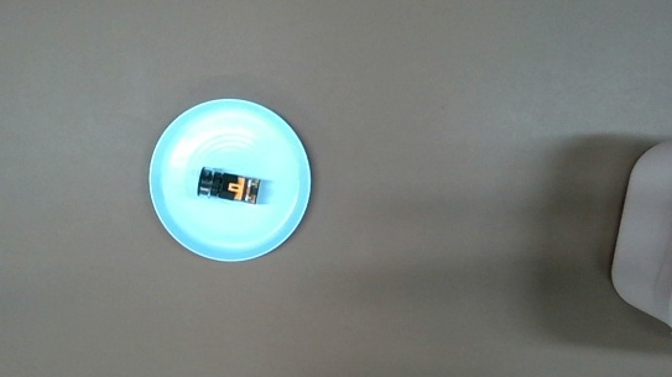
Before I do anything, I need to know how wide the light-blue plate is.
The light-blue plate is roughly 18.5 cm across.
